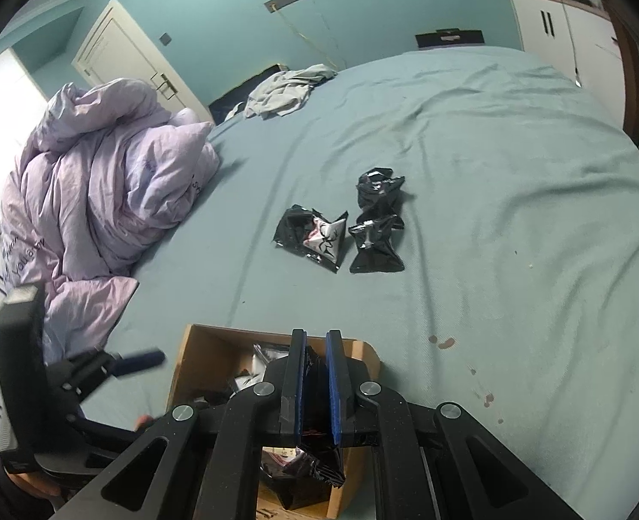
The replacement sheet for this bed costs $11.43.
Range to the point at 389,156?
Its depth is about 37 cm.
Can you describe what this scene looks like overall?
The view is of a bed with a pale blue-green sheet, with crumpled black wrappers lying in the middle and a bunched-up lilac blanket on the left. In front, black gripper arms reach over an open brown box with more wrappers inside. Behind the bed are a light blue wall, a white door and white cabinets.
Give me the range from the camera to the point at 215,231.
Roughly 46 cm.
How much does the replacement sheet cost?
$11.43
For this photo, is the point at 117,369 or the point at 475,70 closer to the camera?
The point at 117,369 sits closer.
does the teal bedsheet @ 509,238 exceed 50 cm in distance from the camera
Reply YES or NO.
NO
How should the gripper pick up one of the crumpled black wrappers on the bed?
Pinch it gently around its crumpled middle and lift it straight up so the sheet isn't dragged along.
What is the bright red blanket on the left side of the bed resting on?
The blanket on the left isn't bright red; it is pale lilac, and it is resting on the bed.
